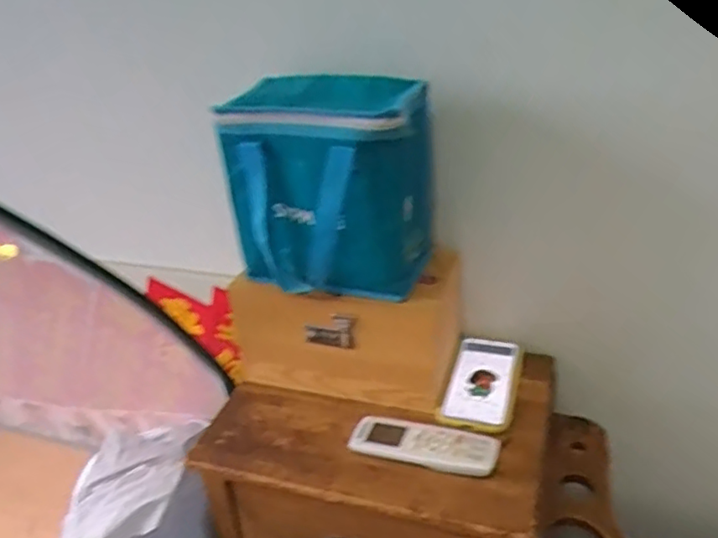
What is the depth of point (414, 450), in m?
0.69
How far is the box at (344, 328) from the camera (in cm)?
82.6
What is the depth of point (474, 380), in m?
0.79
